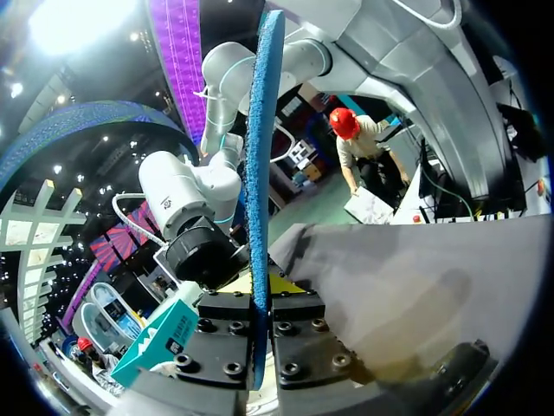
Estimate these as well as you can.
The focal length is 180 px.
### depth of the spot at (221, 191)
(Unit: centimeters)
The depth is 35.7 cm.

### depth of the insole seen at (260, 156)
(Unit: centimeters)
The depth is 6.5 cm.

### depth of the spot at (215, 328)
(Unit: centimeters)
The depth is 6.3 cm.

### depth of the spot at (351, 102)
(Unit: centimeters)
The depth is 193.9 cm.

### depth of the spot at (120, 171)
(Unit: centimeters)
The depth is 431.2 cm.

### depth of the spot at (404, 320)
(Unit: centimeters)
The depth is 14.6 cm.

